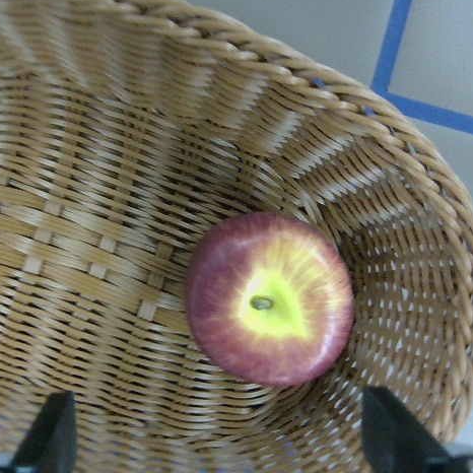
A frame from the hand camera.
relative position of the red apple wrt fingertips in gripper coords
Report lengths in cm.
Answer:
2.5cm right, 3.0cm up, 3.9cm forward
